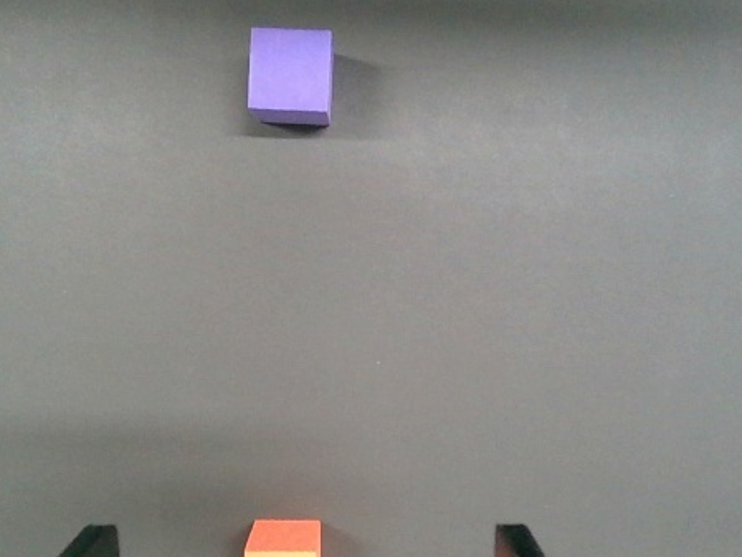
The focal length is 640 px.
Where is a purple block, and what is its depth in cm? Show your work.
Location: (290, 70)
Edges: (289, 122), (292, 30)
Apparent size = √((292 − 289)² + (122 − 30)²) = 92 px
Real size ≈ 6.7 cm
Distance = focal length × real size / apparent size = 640 × 6.7 / 92 = 46.6 cm
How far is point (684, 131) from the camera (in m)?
0.54
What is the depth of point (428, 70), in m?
0.54
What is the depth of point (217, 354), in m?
0.57
